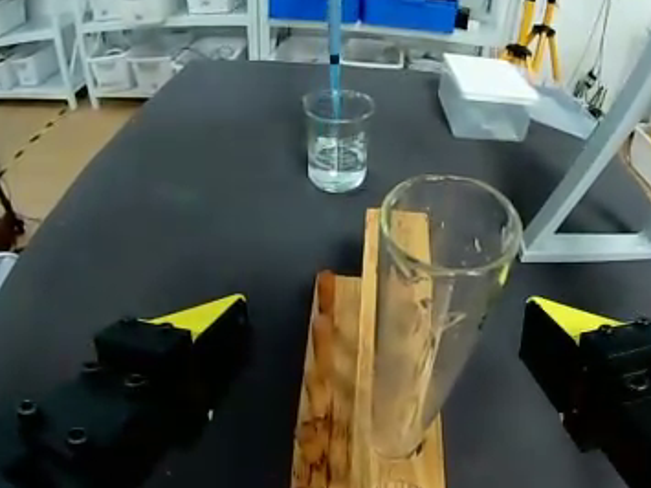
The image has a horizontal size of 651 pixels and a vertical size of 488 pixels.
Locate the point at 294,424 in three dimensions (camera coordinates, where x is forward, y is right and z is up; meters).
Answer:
(0.226, -0.023, -0.115)

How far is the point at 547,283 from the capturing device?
288 mm

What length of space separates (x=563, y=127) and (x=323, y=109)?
324 millimetres

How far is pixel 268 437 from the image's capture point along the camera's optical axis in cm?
21.9

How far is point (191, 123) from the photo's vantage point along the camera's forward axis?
1.518 feet

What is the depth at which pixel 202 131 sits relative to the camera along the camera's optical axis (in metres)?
0.451

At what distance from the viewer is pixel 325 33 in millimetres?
1919

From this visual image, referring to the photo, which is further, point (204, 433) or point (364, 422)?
point (204, 433)

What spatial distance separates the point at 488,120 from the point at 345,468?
0.404 meters

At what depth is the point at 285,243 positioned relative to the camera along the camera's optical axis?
1.083ft

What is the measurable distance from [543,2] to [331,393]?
2.171 meters

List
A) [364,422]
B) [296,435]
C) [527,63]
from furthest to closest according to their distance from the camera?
[527,63]
[296,435]
[364,422]

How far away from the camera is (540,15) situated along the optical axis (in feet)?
5.245

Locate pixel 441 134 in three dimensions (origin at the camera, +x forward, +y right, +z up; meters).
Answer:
(0.448, 0.142, 0.133)

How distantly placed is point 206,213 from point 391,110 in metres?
0.283

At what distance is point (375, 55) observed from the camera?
6.081 feet

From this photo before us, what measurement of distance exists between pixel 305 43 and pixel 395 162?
1765 millimetres

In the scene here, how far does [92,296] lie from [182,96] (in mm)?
348

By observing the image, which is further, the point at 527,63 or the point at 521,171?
the point at 527,63

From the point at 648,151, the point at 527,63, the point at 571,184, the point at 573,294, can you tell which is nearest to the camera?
the point at 571,184

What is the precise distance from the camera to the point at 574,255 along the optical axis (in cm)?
29.5

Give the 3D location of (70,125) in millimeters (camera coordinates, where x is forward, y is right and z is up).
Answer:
(1915, -1592, 606)

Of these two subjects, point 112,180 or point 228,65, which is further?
point 228,65
